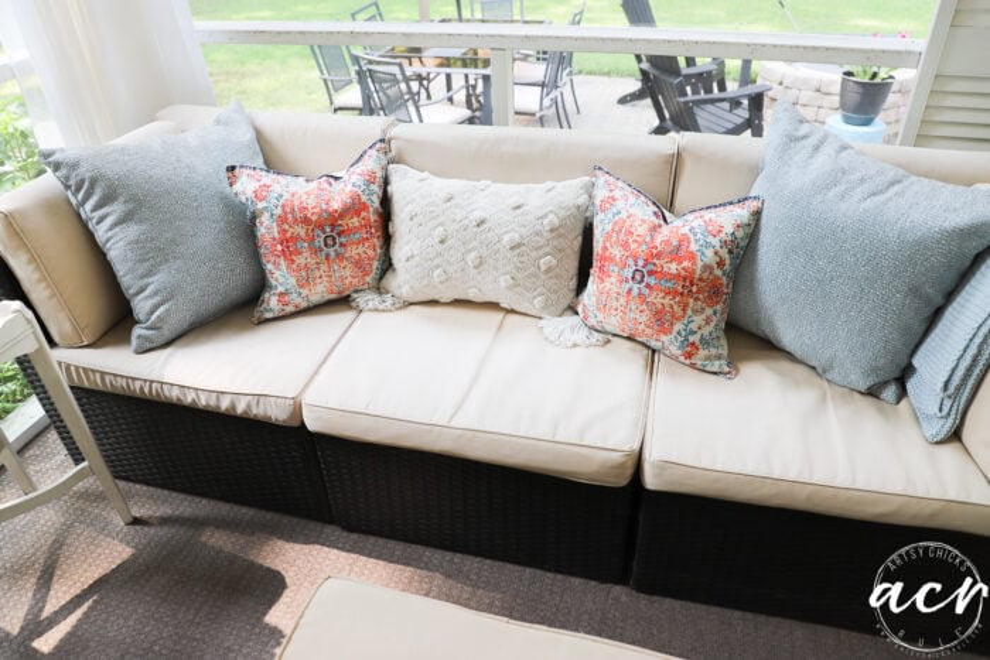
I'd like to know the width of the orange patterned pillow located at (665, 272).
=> Somewhere near 0.41 m.
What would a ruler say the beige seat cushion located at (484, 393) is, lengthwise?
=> Around 0.64 m, longest side.
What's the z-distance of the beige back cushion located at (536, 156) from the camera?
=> Depth: 1.99 m.
